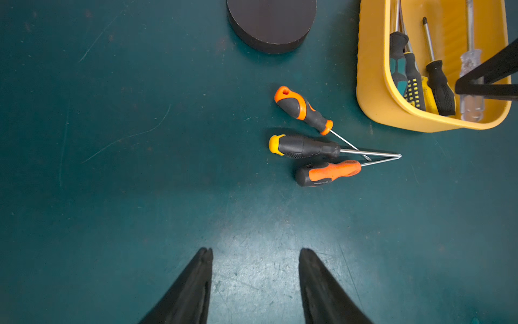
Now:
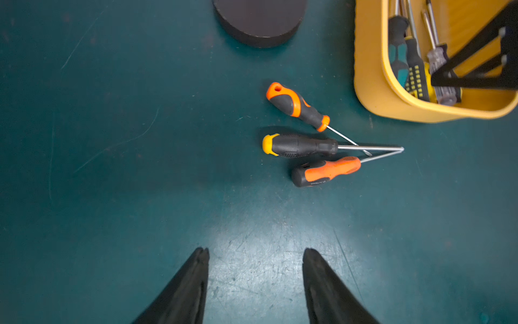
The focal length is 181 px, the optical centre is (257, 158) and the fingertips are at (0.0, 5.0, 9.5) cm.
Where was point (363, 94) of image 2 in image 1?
[364, 102]
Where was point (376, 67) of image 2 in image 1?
[378, 77]
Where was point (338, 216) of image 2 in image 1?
[338, 216]
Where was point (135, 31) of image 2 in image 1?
[152, 31]
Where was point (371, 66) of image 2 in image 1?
[373, 76]
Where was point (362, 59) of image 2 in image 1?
[364, 70]
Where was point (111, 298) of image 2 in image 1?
[114, 288]
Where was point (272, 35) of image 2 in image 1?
[282, 42]
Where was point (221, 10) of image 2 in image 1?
[235, 16]
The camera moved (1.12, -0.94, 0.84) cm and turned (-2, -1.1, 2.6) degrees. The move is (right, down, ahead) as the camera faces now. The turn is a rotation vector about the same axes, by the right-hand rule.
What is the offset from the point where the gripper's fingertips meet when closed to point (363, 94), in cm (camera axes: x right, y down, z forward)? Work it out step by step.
Match in image 1: (364, 102)
Lens distortion: small
Without the rotation = (364, 102) rotated by (2, 1.1, -2.6) degrees = (367, 89)
Disparity in y = 89 - 94 = -5 px, too small to triangulate
Estimated depth ≈ 21.7 cm
Right of the camera ≈ 12.7 cm
Down from the camera ≈ -7.2 cm
Offset = (right, down, depth) - fingertips = (12.7, -7.2, 21.7) - (0.0, 5.0, 9.5) = (12.7, -12.2, 12.2) cm
Would the fingertips close on that exact spot? no
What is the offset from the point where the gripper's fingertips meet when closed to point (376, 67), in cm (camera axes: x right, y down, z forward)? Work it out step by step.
Match in image 1: (378, 77)
Lens distortion: small
Without the rotation = (378, 77) rotated by (2, 1.1, -2.6) degrees = (381, 62)
Disparity in x = 381 - 376 = 5 px, too small to triangulate
Estimated depth ≈ 18.8 cm
Right of the camera ≈ 12.5 cm
Down from the camera ≈ -8.9 cm
Offset = (right, down, depth) - fingertips = (12.5, -8.9, 18.8) - (0.0, 5.0, 9.5) = (12.5, -13.9, 9.3) cm
Would the fingertips close on that exact spot? no
